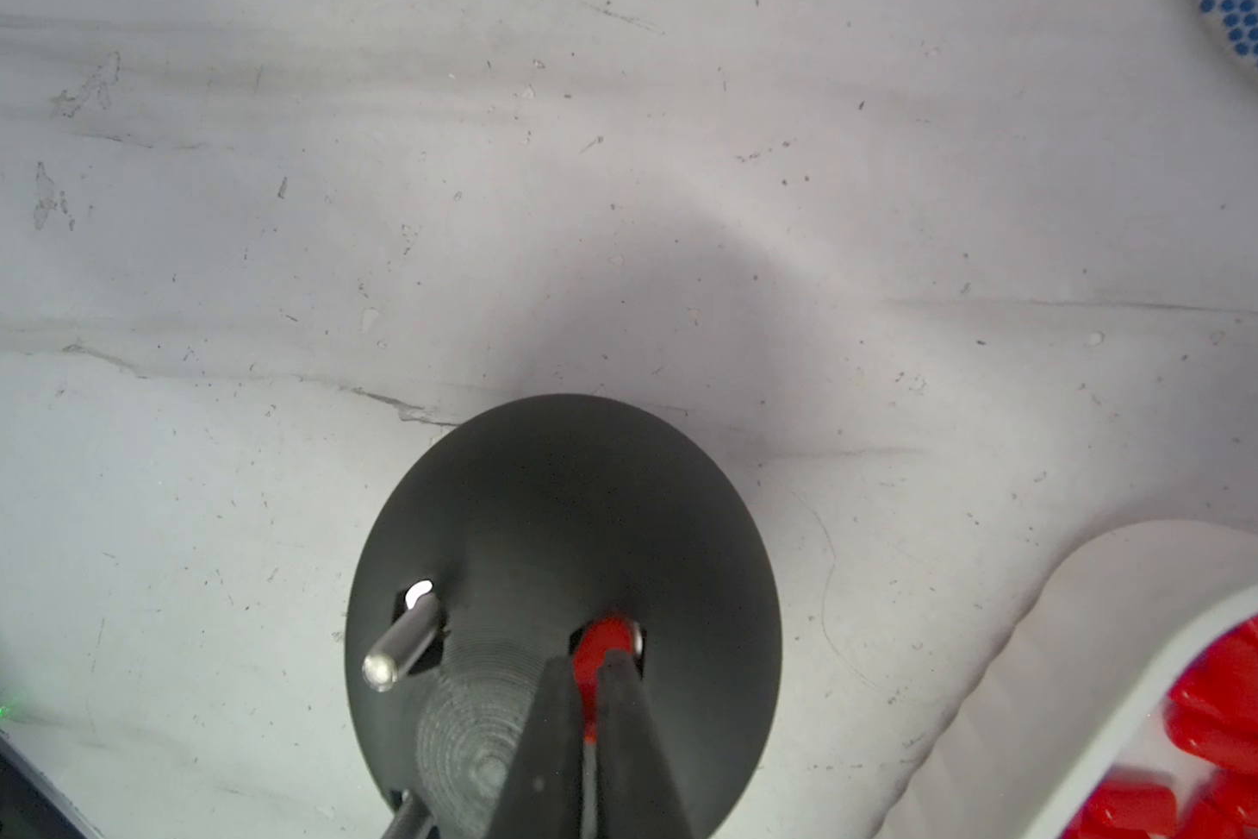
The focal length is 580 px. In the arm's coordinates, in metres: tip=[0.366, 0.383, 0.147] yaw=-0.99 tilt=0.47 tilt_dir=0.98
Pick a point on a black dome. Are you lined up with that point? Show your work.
Black dome: at (570, 496)
Spot straight below the gripper: (604, 628)
Offset right in the picture ≈ -0.010 m
Offset up in the picture ≈ 0.021 m
Picture right, in the arm's axes = (cos(yaw), sin(yaw)) = (cos(-0.99), sin(-0.99)) = (0.549, -0.836)
Picture up, in the arm's axes = (-sin(yaw), cos(yaw)) = (0.836, 0.549)
Move = offset right × picture right + offset up × picture up = -0.010 × (0.549, -0.836) + 0.021 × (0.836, 0.549) = (0.012, 0.020) m
New position = tip + move = (0.366, 0.383) + (0.012, 0.020) = (0.378, 0.403) m
Length of the move = √(0.012² + 0.020²) = 0.023 m
Lined up (within 0.02 m)? 0.023 ≥ 0.02, so no
